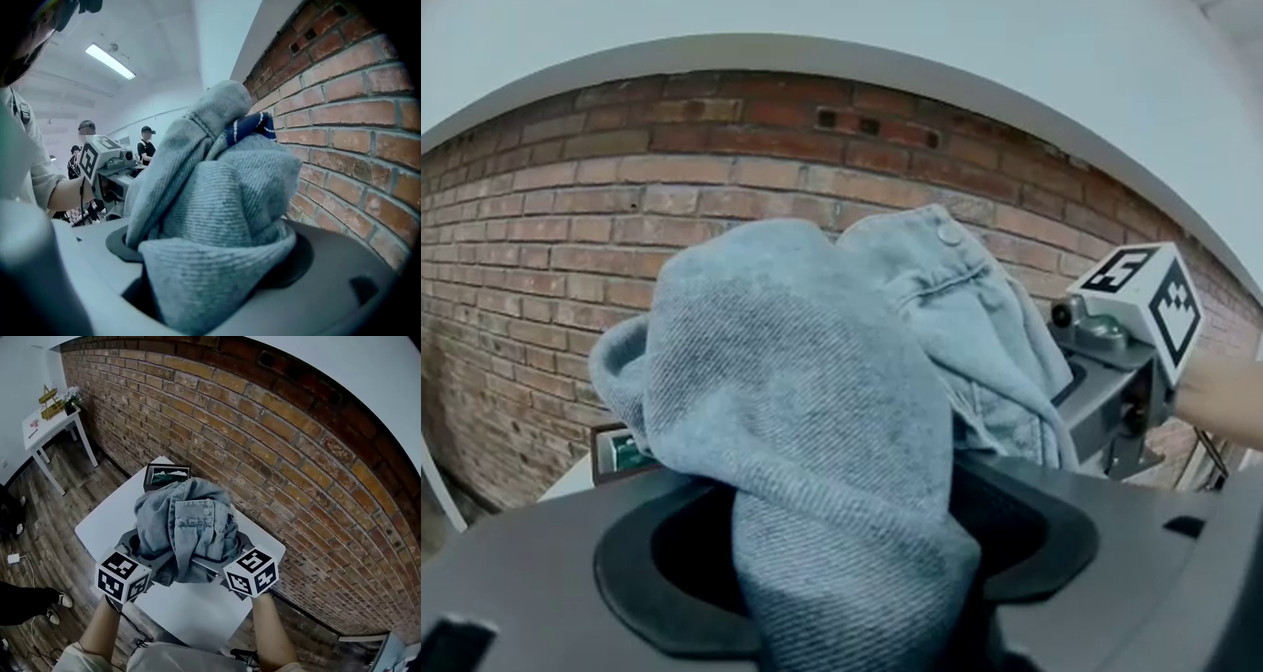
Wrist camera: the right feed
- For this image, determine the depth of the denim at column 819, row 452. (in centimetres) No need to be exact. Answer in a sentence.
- In camera coordinates, the denim at column 819, row 452 has a depth of 6 centimetres.
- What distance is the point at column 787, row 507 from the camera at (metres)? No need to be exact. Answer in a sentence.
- Seen from the camera, the point at column 787, row 507 lies at a depth of 0.06 metres.
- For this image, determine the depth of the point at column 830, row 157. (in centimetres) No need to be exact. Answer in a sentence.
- Looking through the camera, the point at column 830, row 157 is about 43 centimetres away.
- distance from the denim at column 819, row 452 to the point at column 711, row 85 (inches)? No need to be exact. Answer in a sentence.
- The segment joining the denim at column 819, row 452 and the point at column 711, row 85 has a length of 25 inches.
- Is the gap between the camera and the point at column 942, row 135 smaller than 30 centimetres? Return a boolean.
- False
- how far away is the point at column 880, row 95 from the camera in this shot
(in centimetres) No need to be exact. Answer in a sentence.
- The estimated depth of the point at column 880, row 95 from the camera is 40 centimetres.
